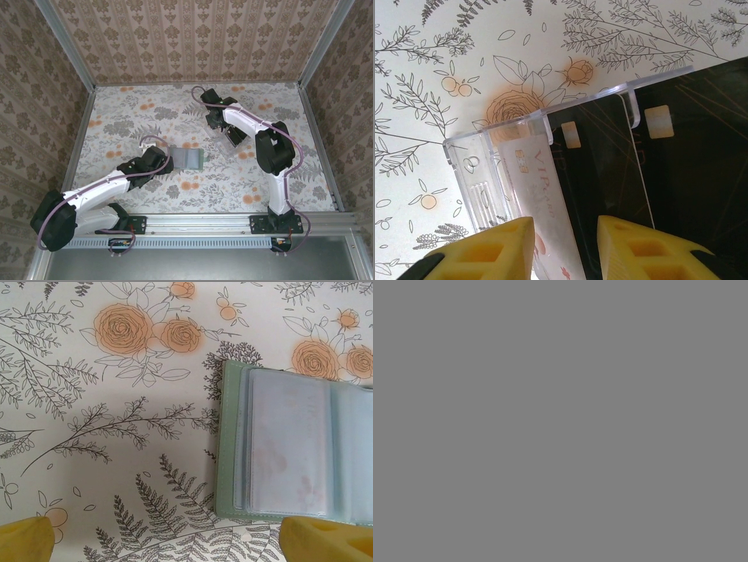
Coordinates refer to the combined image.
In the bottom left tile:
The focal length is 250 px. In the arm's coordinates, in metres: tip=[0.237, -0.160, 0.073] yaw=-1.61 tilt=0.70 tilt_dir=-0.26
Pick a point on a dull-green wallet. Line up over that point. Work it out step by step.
Dull-green wallet: at (228, 441)
Going straight down, the gripper lands at: (157, 513)
Error right in the image ≈ 0.045 m
Error up in the image ≈ 0.044 m
Image right, in the arm's axes = (cos(yaw), sin(yaw)) = (cos(-1.61), sin(-1.61)) = (-0.039, -0.999)
Image up, in the arm's axes = (-sin(yaw), cos(yaw)) = (0.999, -0.039)
Move = error right · image right + error up · image up = 0.045 · (-0.039, -0.999) + 0.044 · (0.999, -0.039) = (0.042, -0.047) m
New position = tip + move = (0.237, -0.160) + (0.042, -0.047) = (0.279, -0.207) m
Length of the move = √(0.042² + (-0.047)²) = 0.063 m
Lined up already (within 0.02 m)? 0.063 ≥ 0.02, so no
